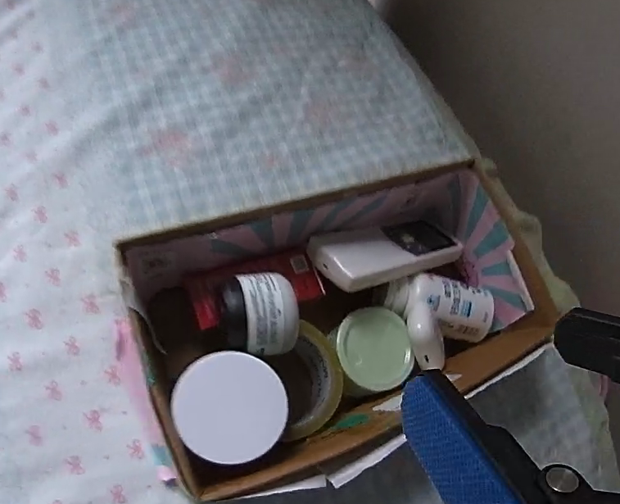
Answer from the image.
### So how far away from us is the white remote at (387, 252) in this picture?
40.4 centimetres

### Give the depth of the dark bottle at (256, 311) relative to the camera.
30.9 centimetres

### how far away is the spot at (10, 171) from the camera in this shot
38.5 centimetres

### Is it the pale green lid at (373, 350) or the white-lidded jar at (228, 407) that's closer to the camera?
The white-lidded jar

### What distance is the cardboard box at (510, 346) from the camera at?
38.0 centimetres

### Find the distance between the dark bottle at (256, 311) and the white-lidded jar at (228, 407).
6.3 centimetres

